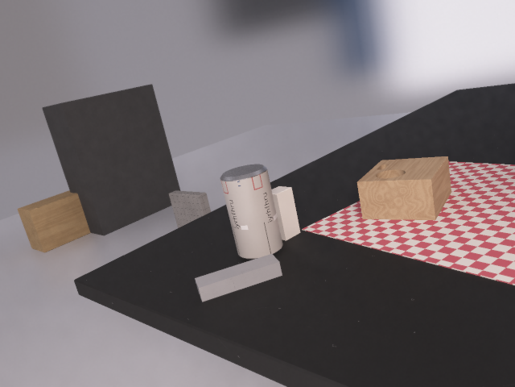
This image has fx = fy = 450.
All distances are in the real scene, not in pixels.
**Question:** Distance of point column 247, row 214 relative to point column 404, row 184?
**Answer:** 22.4 cm.

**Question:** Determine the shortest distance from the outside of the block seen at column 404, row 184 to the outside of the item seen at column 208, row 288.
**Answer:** 17.4 cm.

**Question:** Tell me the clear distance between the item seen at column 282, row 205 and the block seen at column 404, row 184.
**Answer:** 9.6 cm.

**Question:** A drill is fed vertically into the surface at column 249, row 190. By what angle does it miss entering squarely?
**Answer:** 90 degrees.

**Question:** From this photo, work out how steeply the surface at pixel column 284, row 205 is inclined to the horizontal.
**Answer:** 90 degrees.

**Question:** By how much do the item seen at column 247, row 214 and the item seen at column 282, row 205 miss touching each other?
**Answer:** 0.8 cm.

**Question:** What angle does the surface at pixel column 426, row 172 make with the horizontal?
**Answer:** 0 degrees.

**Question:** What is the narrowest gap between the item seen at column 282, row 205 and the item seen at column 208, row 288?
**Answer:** 8.1 cm.

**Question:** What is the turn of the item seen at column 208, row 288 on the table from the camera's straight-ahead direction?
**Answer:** 77 degrees.

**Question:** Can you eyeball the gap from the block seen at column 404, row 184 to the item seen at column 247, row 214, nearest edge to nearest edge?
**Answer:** 13.1 cm.

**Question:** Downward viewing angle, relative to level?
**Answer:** 16 degrees.

